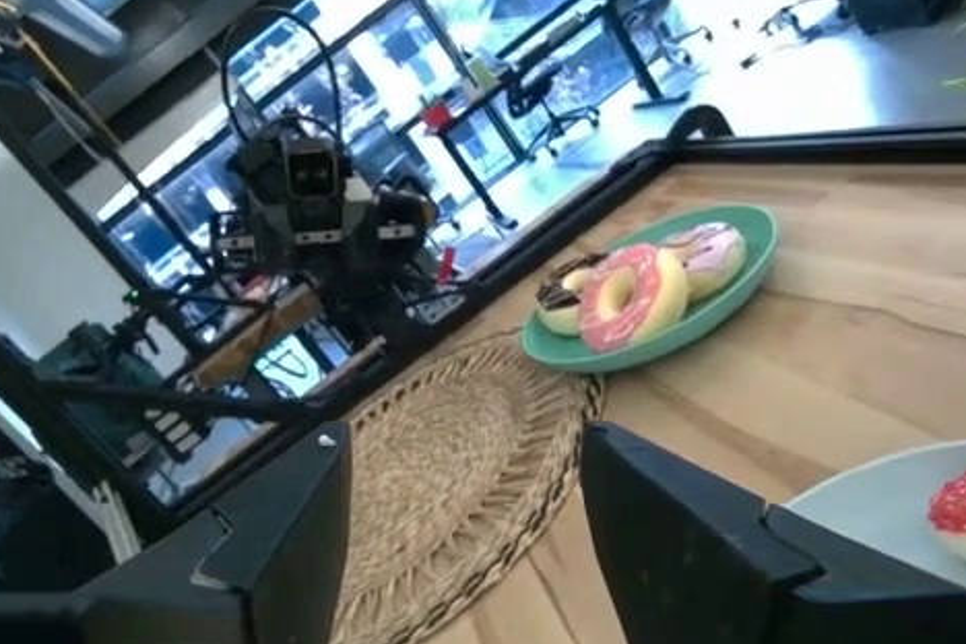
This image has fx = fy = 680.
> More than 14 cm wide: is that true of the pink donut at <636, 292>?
No
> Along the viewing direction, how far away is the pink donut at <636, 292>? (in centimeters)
Roughly 46.2 cm.
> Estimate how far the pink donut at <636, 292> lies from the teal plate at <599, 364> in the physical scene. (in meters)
They're about 0.057 m apart.
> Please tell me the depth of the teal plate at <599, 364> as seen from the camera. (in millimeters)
Somewhere near 457 mm.
